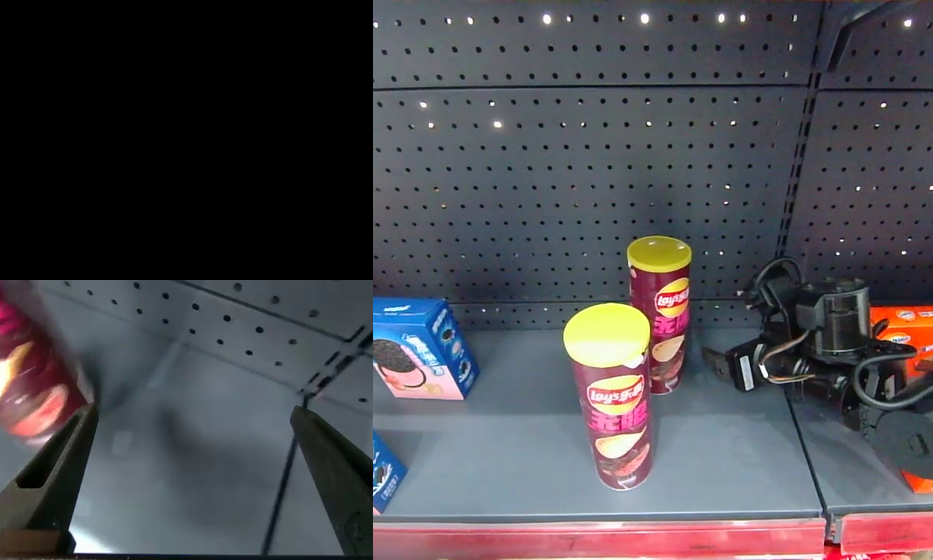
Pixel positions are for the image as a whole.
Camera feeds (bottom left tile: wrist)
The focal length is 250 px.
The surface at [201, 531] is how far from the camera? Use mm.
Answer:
173 millimeters
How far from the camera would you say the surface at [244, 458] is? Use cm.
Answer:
19.4 centimeters
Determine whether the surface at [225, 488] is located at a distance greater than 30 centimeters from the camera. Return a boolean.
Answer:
false
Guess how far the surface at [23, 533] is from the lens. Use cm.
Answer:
5.9 centimeters
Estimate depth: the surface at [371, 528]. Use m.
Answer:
0.072 meters
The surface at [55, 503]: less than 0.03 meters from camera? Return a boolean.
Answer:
false
